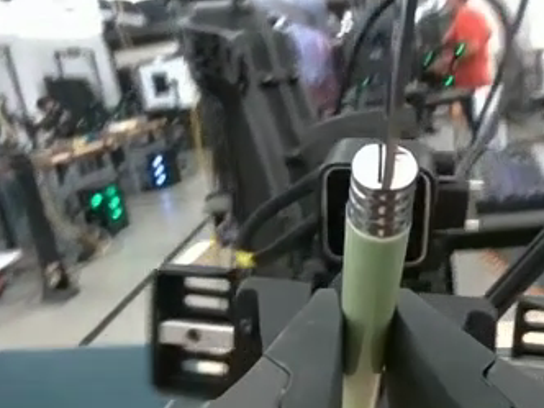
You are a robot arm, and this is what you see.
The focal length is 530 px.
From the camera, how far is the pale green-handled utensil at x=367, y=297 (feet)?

0.3 feet

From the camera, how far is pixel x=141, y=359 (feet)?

1.7 feet

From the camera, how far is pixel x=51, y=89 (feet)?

15.6 feet

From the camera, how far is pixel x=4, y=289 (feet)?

12.8 feet

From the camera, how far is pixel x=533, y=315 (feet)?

0.6 feet

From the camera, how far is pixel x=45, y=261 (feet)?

12.0 feet

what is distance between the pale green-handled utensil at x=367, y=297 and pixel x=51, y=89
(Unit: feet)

16.8 feet

